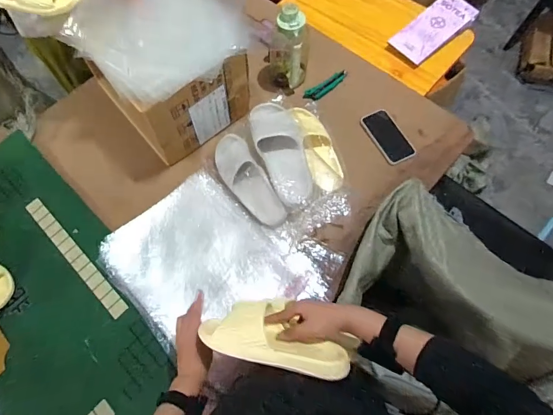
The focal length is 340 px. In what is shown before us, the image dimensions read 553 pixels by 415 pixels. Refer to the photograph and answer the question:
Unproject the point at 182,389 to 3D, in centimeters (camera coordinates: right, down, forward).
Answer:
(-15.4, 29.5, 54.5)

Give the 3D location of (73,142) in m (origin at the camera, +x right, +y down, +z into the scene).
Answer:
(-0.563, -0.179, 0.907)

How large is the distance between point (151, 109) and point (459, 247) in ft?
2.337

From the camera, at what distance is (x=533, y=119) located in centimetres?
166.0

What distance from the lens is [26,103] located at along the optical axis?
3.519ft

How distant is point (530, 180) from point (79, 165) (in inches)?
68.04

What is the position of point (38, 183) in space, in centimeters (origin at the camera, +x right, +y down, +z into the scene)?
(-61.6, -6.3, 83.9)

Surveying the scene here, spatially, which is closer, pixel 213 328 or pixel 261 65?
pixel 213 328

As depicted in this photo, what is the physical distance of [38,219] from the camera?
79.2 cm

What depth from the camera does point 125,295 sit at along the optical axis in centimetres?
73.6

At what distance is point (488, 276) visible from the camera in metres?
0.739

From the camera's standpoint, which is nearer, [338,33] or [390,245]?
[390,245]

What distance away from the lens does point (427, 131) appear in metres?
0.921

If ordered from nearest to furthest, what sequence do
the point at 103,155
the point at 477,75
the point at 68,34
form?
the point at 68,34 → the point at 103,155 → the point at 477,75

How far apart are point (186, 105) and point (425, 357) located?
758 millimetres

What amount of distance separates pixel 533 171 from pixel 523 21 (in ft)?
2.356

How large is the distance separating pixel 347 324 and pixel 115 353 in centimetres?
50.4

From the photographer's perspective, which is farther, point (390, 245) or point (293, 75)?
point (293, 75)

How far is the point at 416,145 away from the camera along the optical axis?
0.930 meters

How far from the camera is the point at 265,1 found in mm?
1023

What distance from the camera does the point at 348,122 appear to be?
41.84 inches

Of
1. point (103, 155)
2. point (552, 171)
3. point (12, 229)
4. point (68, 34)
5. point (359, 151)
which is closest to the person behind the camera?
point (68, 34)

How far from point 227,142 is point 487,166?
4.399ft
